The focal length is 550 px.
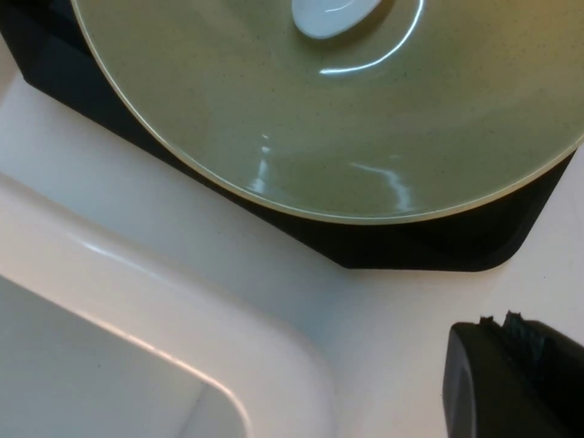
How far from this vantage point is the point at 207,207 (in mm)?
281

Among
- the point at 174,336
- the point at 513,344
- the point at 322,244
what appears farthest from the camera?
the point at 322,244

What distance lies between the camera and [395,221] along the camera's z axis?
198 millimetres

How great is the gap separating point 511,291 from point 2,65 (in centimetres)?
28.3

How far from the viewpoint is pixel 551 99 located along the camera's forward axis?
20.9 centimetres

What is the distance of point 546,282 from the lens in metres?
0.283

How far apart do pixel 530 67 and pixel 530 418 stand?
0.177m

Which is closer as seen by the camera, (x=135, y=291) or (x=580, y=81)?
(x=135, y=291)

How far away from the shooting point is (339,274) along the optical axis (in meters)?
0.281

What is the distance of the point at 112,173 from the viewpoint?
0.919 ft

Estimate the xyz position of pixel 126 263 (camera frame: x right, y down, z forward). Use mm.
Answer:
(-42, 11, 139)

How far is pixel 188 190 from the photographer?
0.921 feet

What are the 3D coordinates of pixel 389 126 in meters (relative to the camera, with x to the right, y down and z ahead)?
(0.043, -0.041, 0.243)

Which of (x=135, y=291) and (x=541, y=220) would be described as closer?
(x=135, y=291)

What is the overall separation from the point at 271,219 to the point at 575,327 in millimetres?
165

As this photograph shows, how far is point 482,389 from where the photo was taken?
0.091 m

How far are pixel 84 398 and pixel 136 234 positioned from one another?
3.44 inches

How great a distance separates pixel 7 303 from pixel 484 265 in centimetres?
23.9

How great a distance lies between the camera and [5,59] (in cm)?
28.0

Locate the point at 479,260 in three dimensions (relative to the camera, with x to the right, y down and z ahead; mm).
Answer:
(91, 20, 269)

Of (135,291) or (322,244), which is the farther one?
(322,244)

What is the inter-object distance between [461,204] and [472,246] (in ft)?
0.262

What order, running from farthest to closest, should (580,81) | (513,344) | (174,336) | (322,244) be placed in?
1. (322,244)
2. (580,81)
3. (174,336)
4. (513,344)
